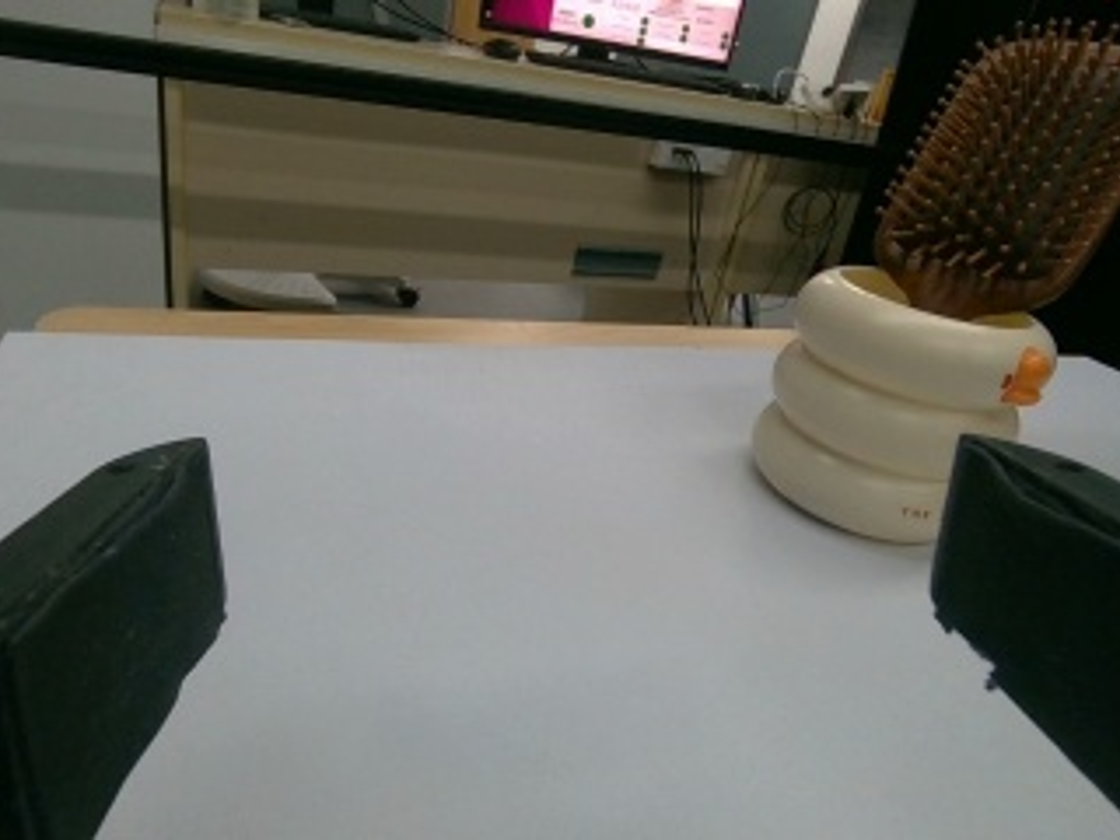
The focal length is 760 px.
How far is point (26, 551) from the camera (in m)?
0.066
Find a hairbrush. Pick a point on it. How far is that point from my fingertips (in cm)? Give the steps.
Where the fingertips would meet: pixel (559, 470), depth: about 11.4 cm
Hairbrush: pixel (1027, 162), depth: about 31.1 cm
Ahead = object depth - fingertip depth = 31.1 - 11.4 = 19.7 cm
Right of the fingertips: about 21.0 cm
Down from the fingertips: about -11.4 cm
Total distance = sqrt(ahead^2 + right^2 + down^2) = sqrt(19.7^2 + 21.0^2 + (-11.4)^2) = 31.0 cm
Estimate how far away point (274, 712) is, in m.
0.202
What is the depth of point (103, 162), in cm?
122.3
